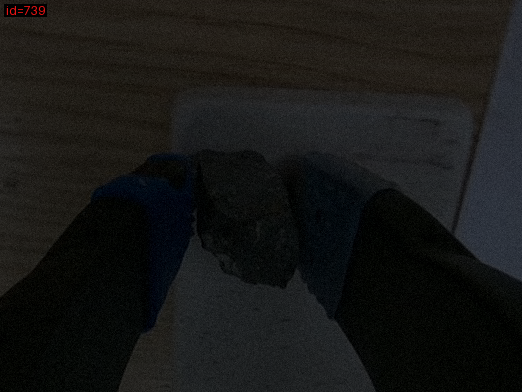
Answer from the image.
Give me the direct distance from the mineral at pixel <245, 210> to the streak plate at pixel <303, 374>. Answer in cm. 5 cm
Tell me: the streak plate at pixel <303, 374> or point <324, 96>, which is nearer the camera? Point <324, 96>
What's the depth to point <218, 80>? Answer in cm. 12 cm
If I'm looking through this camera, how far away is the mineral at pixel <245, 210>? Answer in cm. 12 cm
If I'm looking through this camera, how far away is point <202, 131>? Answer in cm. 12 cm
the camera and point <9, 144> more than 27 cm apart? Nope
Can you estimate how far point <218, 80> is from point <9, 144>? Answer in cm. 5 cm
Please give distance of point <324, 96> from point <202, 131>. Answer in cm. 3 cm
